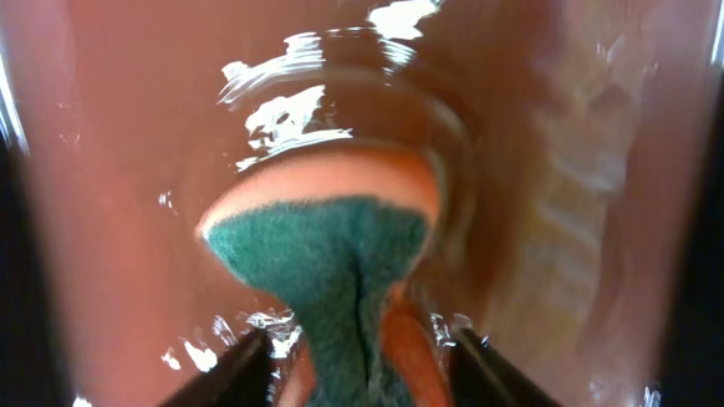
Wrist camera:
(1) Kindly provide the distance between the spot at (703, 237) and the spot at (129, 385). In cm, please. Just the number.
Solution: 16.0
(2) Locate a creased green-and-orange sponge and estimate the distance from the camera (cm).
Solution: (326, 239), 8.2 centimeters
